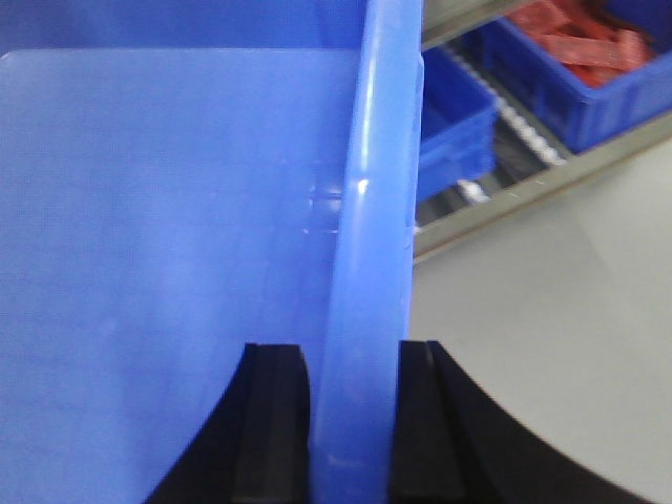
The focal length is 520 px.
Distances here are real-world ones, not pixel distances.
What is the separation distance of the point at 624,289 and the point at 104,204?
3.530ft

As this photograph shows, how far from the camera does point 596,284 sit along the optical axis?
3.630 ft

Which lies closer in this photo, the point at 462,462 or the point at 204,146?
the point at 462,462

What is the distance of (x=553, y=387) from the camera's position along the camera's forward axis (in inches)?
40.99

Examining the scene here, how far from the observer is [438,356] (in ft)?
0.35

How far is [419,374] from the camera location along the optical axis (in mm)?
104

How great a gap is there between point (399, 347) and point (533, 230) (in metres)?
1.23

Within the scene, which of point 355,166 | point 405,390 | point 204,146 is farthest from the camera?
point 204,146

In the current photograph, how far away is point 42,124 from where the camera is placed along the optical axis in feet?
1.12

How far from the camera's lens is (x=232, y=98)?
327 millimetres

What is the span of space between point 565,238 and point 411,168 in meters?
1.22

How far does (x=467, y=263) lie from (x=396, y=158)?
1256 millimetres

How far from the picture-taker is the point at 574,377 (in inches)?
40.75

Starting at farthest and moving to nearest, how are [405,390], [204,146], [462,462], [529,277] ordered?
[529,277] > [204,146] > [405,390] > [462,462]

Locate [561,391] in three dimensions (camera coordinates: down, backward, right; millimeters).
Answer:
(320, -1037, 444)

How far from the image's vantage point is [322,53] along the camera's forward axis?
343 mm

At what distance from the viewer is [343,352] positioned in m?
0.11

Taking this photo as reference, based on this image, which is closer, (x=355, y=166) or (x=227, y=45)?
(x=355, y=166)

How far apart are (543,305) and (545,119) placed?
0.42 metres

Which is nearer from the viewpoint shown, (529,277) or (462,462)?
(462,462)

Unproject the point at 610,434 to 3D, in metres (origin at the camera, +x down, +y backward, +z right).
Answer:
(0.385, -0.981, 0.513)

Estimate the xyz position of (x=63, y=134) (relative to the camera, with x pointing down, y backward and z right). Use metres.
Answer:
(-0.062, -0.336, -0.178)

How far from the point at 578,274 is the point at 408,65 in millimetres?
1147
